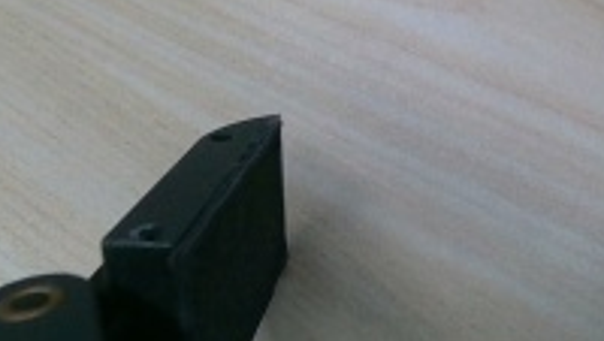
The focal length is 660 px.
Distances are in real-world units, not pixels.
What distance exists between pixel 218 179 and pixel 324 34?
2.27 inches

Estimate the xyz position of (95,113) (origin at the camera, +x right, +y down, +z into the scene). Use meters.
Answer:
(-0.036, -0.011, 0.127)

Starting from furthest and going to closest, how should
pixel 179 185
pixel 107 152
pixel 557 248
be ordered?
pixel 107 152, pixel 557 248, pixel 179 185

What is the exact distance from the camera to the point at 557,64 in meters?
0.12

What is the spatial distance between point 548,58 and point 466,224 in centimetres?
3.7

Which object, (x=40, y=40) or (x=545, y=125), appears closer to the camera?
(x=545, y=125)

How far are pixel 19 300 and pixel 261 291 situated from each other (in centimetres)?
3.0

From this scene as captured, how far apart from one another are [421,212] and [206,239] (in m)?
0.05

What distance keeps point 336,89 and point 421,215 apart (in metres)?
0.03

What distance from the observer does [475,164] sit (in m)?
0.11

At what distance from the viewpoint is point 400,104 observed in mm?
117

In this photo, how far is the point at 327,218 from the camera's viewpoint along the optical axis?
0.360 feet

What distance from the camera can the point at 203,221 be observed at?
0.07 m

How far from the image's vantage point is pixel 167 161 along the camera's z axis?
0.393 ft

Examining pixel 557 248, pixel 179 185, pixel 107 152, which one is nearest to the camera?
pixel 179 185

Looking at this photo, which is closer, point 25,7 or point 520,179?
point 520,179

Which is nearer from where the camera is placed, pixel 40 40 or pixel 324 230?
pixel 324 230

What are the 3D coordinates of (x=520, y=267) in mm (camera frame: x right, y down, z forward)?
(34, 15, 100)

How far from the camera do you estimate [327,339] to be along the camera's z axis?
101 mm

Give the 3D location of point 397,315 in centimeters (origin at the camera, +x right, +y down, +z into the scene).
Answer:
(1.5, 2.2, 10.1)

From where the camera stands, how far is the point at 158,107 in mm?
125

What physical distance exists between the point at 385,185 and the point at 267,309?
27mm

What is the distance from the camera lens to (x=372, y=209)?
0.11 meters
